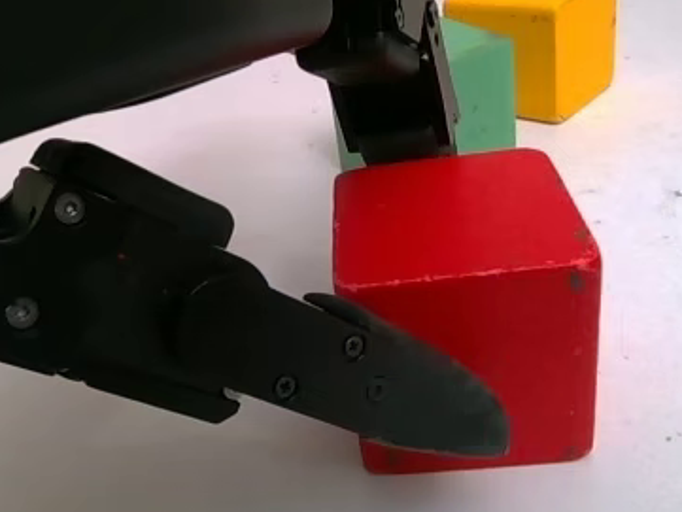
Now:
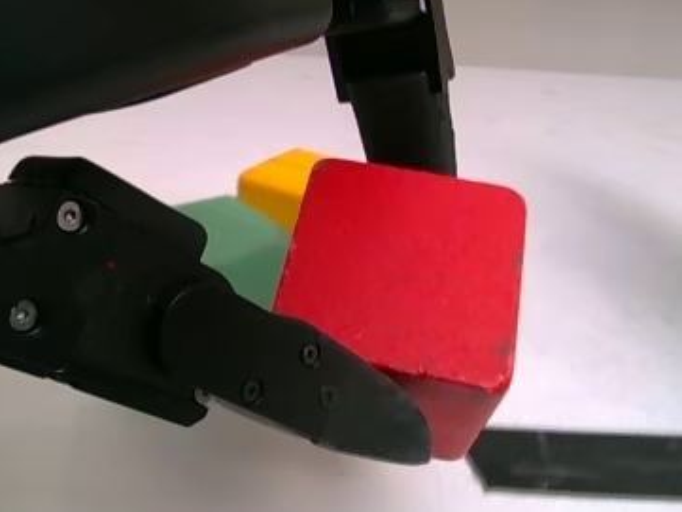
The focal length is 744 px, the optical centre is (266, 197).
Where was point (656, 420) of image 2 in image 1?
out of view
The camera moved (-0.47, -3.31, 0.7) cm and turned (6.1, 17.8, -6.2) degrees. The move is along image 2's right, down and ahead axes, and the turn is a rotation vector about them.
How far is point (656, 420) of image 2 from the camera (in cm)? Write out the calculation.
Same point in image 1: out of view, so can't triangulate
Estimated depth ≈ 24.5 cm
